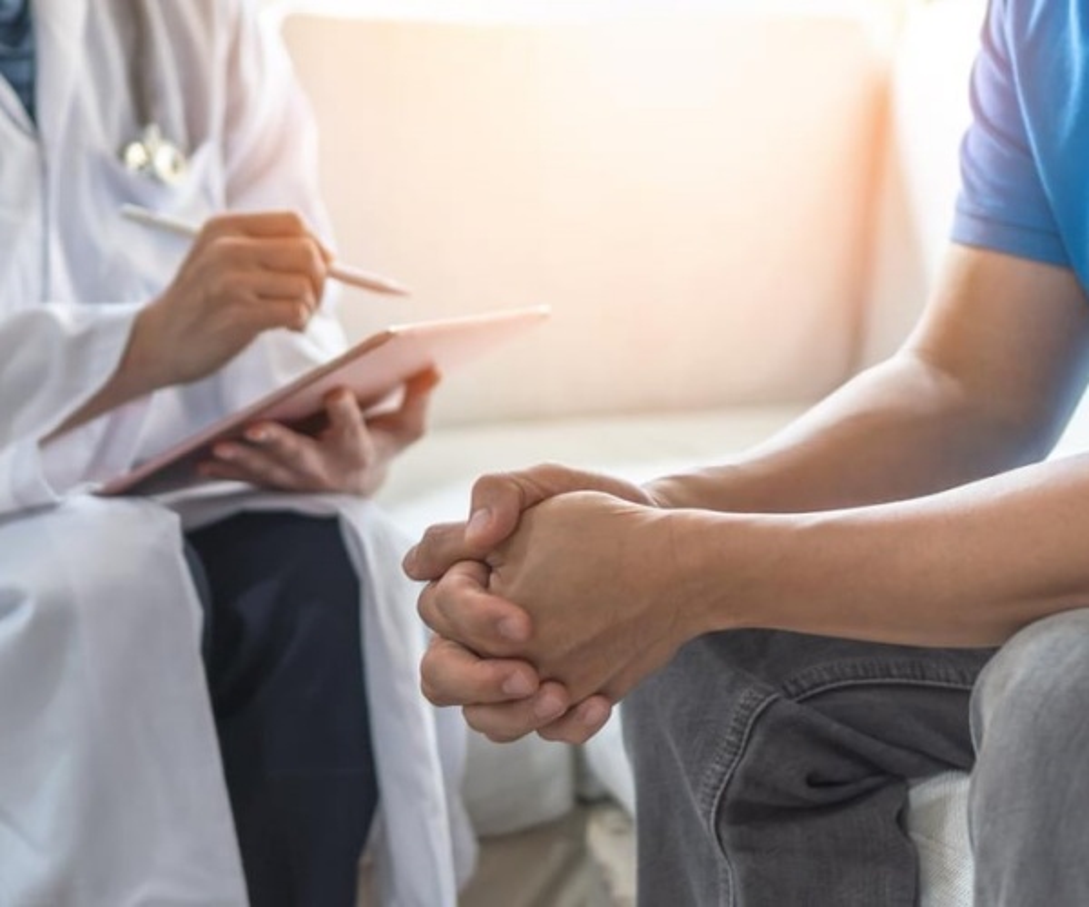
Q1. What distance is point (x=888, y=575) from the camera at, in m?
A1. 0.905 m

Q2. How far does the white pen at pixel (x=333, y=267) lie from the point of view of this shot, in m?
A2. 1.207 m

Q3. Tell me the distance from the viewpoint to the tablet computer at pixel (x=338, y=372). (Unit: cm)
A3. 110.7 cm

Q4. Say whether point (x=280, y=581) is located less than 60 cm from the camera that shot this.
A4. no

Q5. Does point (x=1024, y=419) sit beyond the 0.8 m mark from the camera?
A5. yes

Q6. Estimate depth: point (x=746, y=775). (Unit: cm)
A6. 96.8 cm

